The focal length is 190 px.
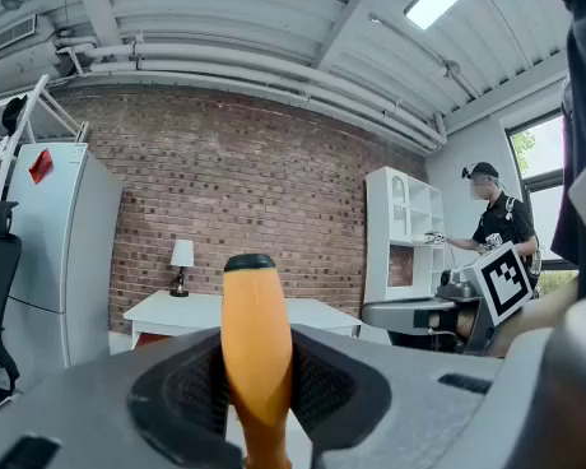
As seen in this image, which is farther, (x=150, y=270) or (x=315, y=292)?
(x=315, y=292)

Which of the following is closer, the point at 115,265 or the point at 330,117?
the point at 115,265

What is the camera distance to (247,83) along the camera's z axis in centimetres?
140.4

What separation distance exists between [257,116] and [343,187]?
106.8 cm

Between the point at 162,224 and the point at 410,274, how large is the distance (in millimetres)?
2586

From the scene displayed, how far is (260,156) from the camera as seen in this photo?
1576mm

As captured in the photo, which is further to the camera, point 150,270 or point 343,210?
point 343,210

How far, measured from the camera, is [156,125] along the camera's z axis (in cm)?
121.6

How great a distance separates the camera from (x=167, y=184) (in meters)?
1.24

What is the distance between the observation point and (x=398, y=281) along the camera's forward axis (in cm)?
206.7

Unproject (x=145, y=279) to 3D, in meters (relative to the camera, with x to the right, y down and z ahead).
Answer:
(-1.056, 0.345, 1.127)

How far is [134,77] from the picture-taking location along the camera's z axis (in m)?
1.11

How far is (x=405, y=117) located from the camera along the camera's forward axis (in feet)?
6.02

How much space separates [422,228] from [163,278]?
95.36 inches

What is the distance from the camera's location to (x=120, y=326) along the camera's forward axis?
100.1 centimetres

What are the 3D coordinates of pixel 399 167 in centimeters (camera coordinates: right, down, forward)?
(138.4, -83.5, 233.3)

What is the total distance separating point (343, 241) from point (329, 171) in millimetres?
685

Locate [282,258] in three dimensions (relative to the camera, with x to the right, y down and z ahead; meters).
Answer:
(-0.086, 0.194, 1.575)

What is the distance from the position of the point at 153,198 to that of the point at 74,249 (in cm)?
71.4

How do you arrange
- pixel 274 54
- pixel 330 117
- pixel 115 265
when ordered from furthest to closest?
pixel 330 117, pixel 274 54, pixel 115 265

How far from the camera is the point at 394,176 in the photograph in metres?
1.76

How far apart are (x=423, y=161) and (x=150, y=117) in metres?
3.48

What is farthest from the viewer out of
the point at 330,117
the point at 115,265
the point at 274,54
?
the point at 330,117
